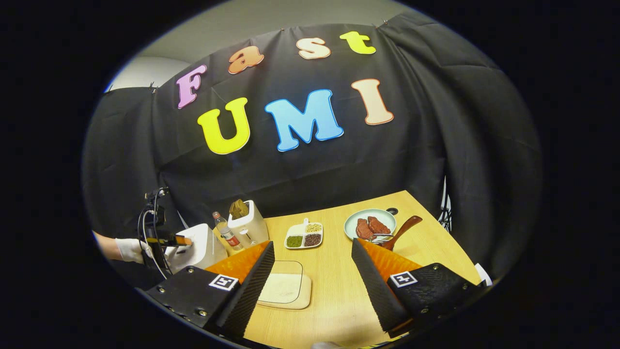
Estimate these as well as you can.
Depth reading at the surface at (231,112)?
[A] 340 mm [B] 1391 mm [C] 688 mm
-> [C] 688 mm
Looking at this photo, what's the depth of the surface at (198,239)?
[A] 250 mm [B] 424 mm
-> [B] 424 mm
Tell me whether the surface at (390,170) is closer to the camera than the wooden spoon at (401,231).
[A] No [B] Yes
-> [A] No
